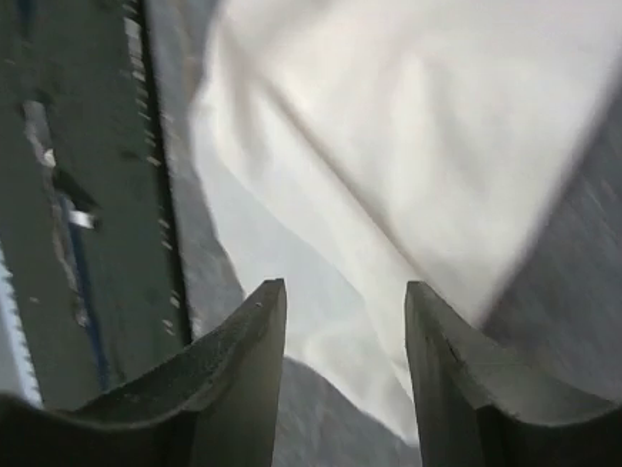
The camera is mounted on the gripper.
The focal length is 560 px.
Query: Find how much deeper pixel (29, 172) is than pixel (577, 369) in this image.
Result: 7.3 cm.
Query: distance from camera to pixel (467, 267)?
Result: 23.4 cm.
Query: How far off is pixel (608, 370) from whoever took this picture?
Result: 22.8 cm.
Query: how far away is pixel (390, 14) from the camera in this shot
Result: 21.3 cm.
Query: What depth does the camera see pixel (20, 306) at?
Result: 34.5 cm.
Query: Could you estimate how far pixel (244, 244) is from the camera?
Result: 27.6 cm.
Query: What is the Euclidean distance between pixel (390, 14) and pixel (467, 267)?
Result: 10.8 cm.
